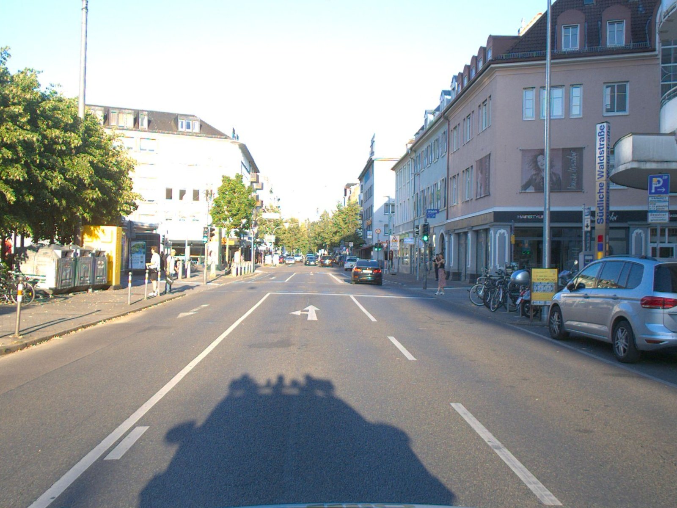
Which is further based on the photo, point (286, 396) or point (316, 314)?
point (316, 314)

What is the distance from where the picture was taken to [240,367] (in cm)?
915

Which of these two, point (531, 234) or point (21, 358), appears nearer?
point (21, 358)

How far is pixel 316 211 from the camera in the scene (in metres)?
72.7

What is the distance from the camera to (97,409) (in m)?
6.78

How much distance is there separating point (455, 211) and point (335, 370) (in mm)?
37742

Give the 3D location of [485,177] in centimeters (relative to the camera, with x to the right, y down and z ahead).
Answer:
(806, -399, 3768)

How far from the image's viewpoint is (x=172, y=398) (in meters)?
7.15

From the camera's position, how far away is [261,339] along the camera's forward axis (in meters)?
12.1

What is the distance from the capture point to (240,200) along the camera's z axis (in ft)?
172

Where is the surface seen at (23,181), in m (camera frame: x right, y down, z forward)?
(-9.97, -2.19, 21.45)

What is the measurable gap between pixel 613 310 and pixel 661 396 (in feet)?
12.2

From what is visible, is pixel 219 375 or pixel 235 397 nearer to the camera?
pixel 235 397

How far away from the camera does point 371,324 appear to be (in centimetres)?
1482

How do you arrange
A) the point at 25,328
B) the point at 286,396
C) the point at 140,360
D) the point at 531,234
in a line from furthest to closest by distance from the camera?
the point at 531,234 > the point at 25,328 > the point at 140,360 > the point at 286,396

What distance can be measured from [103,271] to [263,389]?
19666mm

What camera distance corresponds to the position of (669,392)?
321 inches

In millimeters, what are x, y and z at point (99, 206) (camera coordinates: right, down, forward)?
(-9764, -1842, 27741)

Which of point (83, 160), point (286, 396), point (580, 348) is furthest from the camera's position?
point (83, 160)

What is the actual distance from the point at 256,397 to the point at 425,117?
56712mm

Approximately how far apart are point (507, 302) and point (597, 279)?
24.5 ft

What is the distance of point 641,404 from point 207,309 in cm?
1351

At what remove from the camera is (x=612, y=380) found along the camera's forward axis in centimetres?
886
